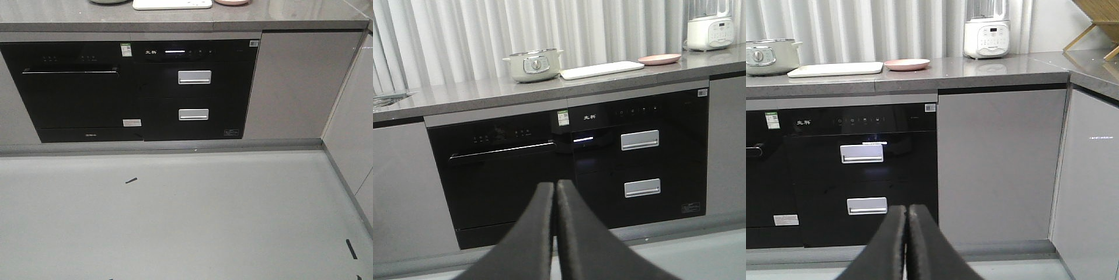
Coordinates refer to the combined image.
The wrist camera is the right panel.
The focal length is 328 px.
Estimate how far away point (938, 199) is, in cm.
132.6
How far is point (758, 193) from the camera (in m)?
1.331
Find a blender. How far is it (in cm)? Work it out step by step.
Position in the image: (985, 30)
Edges: (964, 29), (1009, 29)
Size in the image = 1009 - 964 = 45 px
Actual size ~ 20.3 cm
Distance from the camera = focal length * actual size / size in the image = 328 * 20.3 / 45 = 148.0 cm
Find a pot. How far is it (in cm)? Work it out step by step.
Position in the image: (765, 56)
Edges: (765, 40), (766, 74)
Size in the image = sqrt((766 - 765)**2 + (74 - 40)**2) = 34 px
Actual size ~ 13.7 cm
Distance from the camera = focal length * actual size / size in the image = 328 * 13.7 / 34 = 132.2 cm
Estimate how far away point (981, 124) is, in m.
1.206
